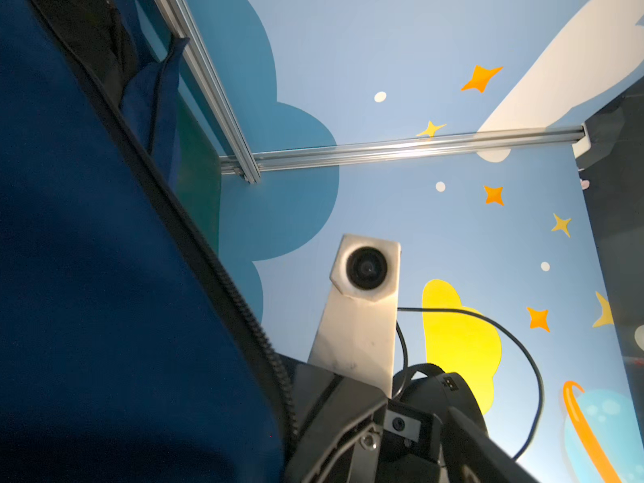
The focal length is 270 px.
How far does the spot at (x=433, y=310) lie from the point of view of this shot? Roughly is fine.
Looks like 64 centimeters.
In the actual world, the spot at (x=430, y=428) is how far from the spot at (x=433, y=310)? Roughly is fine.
Around 56 centimeters.
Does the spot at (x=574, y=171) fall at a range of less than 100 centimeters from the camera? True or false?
true
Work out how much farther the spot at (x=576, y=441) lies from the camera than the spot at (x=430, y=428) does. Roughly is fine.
About 45 centimeters further away.
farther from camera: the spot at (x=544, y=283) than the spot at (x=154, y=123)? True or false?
true
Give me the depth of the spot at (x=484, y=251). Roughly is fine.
The depth is 67 centimeters.
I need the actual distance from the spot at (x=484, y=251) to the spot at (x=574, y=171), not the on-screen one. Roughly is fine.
About 29 centimeters, straight-line.
